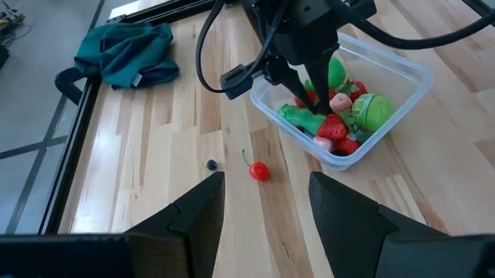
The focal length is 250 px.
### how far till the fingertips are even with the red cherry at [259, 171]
0.203 m

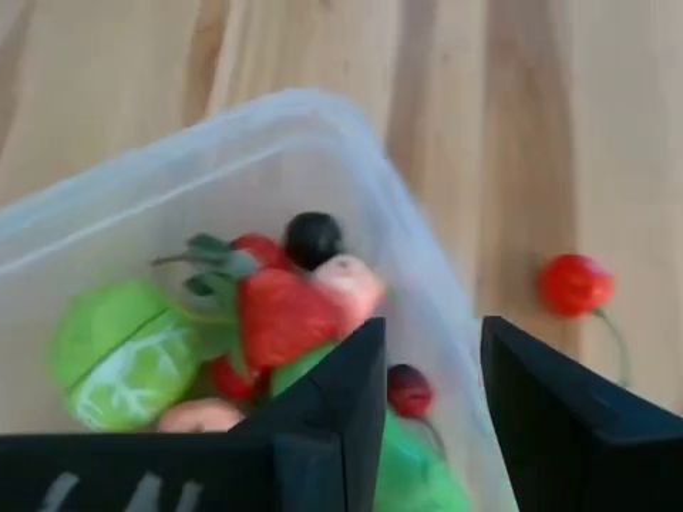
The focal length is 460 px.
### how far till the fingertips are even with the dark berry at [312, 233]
0.065 m

